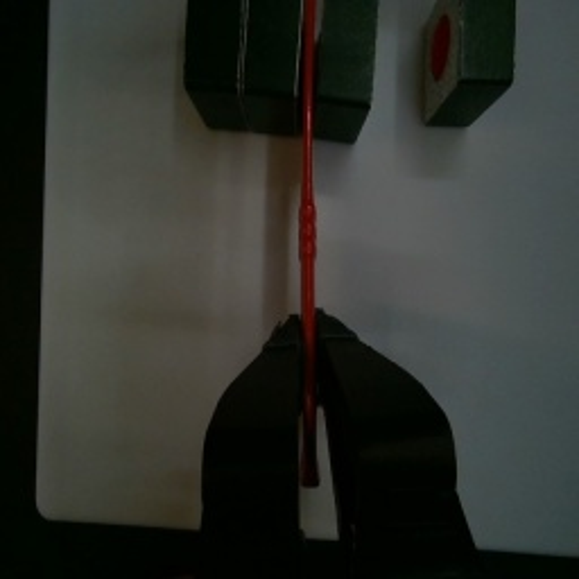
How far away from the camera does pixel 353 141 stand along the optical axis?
14.0 cm

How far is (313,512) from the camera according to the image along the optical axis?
149mm

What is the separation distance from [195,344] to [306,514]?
71 mm

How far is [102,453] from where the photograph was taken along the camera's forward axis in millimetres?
149

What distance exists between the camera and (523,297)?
0.14m

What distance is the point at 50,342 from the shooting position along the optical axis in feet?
0.48

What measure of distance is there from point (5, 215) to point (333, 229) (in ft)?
0.45

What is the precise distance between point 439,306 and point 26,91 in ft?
0.60

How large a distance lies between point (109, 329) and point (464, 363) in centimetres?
14.8

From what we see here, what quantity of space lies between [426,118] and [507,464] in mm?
112

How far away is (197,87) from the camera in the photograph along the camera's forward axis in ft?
0.37

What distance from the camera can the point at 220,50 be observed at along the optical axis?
11.1 cm

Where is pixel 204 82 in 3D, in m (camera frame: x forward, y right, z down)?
(0.112, -0.028, -0.049)

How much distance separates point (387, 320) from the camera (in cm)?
14.5

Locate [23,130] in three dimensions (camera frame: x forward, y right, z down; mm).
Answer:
(145, -111, -50)

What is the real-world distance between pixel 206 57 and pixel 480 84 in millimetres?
87

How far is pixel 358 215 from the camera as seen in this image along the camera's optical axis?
14.4cm

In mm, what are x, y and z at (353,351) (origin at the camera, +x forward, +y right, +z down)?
(102, 18, 13)
